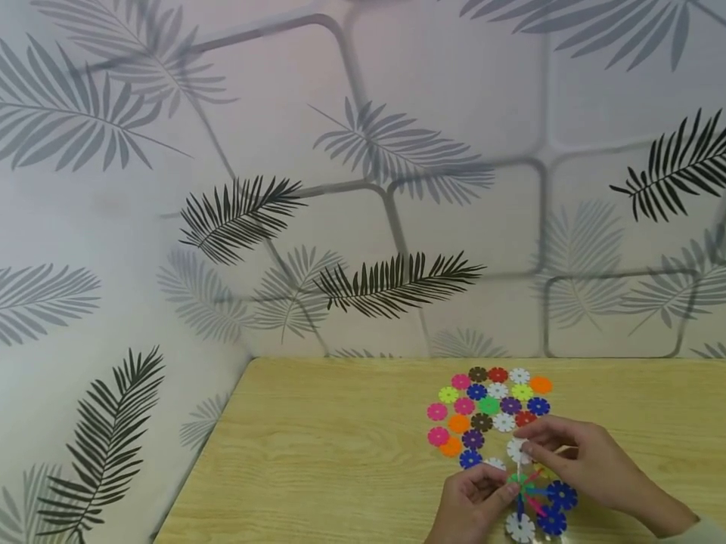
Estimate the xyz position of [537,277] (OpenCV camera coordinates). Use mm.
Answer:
(254, 9, 556)

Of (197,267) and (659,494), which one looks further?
(197,267)

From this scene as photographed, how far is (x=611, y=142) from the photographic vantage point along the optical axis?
410mm

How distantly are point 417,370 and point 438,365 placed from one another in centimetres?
3.8

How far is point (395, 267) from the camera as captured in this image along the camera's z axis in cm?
59.3

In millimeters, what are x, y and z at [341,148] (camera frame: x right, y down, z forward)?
(-26, -164, 471)

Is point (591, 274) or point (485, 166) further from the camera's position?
point (591, 274)

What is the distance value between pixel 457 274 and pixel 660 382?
0.36 metres

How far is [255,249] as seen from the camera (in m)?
0.61

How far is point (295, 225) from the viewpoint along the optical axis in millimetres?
568

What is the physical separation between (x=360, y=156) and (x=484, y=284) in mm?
279

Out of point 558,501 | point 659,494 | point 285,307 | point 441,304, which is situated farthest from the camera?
point 285,307

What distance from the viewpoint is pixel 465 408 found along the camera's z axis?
0.62m

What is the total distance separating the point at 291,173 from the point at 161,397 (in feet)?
1.47

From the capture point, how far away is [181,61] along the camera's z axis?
1.426ft

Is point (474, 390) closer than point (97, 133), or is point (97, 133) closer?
point (97, 133)

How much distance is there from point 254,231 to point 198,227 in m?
0.09

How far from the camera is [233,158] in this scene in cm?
50.5

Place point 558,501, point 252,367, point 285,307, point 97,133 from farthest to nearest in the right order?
point 252,367, point 285,307, point 97,133, point 558,501

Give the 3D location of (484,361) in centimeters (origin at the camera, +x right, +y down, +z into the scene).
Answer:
(21.5, 17.5, 67.9)

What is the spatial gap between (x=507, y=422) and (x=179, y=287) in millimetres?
573

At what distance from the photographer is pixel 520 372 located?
637 mm

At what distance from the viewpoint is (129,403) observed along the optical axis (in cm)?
58.7
